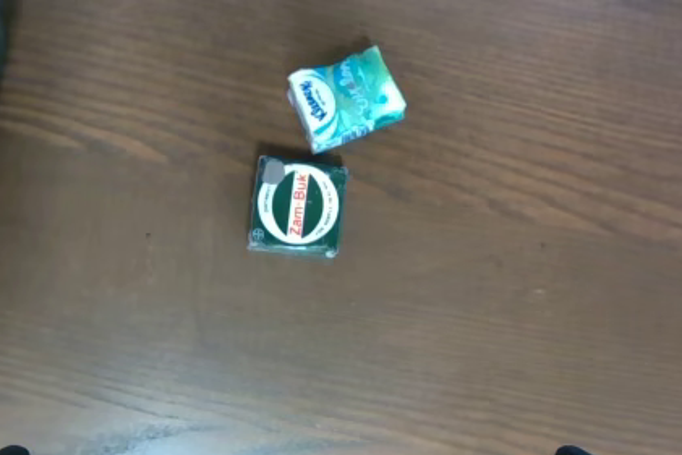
the small green Zam-Buk box near 302,187 width across:
2.4 in
lens-to-small green Zam-Buk box near 302,187 distance:
14.3 in
the teal packet near 344,96 width, estimated:
2.8 in
